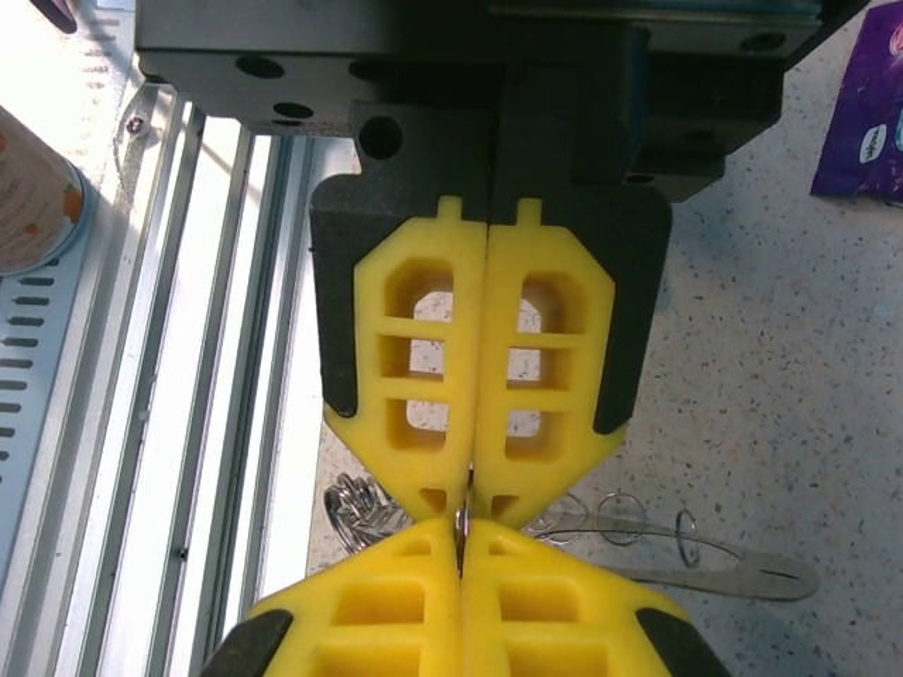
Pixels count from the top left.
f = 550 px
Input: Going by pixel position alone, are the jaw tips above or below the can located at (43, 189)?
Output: below
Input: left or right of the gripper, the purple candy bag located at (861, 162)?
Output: right
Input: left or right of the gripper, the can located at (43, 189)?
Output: left
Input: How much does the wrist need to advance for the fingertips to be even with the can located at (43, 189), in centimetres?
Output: around 19.7 centimetres
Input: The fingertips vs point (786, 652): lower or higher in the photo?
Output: higher
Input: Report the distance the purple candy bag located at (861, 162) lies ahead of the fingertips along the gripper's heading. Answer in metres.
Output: around 0.237 metres
